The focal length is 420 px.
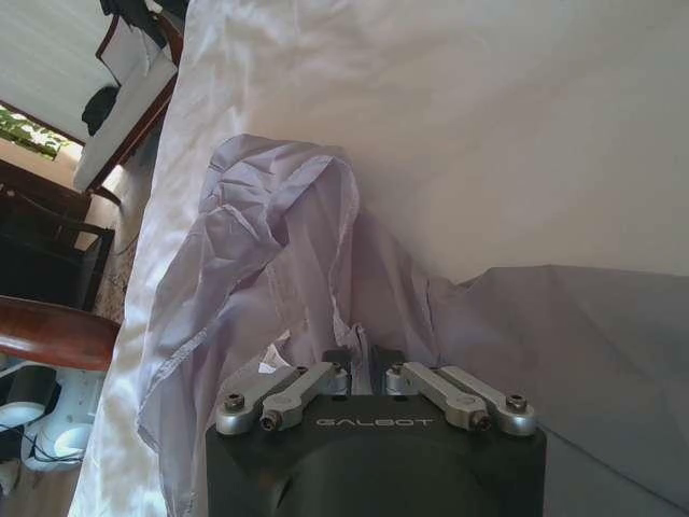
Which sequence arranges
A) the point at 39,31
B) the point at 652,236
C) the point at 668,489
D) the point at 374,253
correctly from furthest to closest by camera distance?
the point at 39,31, the point at 374,253, the point at 652,236, the point at 668,489

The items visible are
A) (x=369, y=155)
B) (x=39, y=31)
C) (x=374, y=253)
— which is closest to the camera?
(x=374, y=253)

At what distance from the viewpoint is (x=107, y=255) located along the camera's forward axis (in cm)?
326.8

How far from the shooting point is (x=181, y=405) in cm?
34.6

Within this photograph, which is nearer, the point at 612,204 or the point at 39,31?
the point at 612,204

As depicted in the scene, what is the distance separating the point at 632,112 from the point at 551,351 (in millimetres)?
127

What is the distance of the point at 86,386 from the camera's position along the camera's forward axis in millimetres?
2057

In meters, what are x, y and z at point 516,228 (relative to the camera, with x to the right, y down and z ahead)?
(0.097, -0.018, 0.230)

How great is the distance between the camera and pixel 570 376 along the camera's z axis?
0.18 m

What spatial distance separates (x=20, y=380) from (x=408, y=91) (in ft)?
7.35

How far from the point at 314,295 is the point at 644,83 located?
218 millimetres

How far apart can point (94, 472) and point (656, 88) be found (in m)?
0.58

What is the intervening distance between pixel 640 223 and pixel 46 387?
2.34 meters

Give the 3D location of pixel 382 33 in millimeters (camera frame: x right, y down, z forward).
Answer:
(41, -214, 393)

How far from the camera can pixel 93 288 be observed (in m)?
3.09

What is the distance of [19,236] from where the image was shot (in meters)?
2.99

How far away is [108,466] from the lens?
43.6cm

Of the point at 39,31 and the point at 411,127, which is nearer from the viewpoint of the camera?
the point at 411,127

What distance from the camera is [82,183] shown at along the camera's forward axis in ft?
11.20

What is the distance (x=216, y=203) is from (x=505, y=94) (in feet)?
0.86

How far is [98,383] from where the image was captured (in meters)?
2.08

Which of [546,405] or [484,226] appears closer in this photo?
[546,405]

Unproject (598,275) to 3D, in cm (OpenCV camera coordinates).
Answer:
(11.8, 0.6, 19.1)
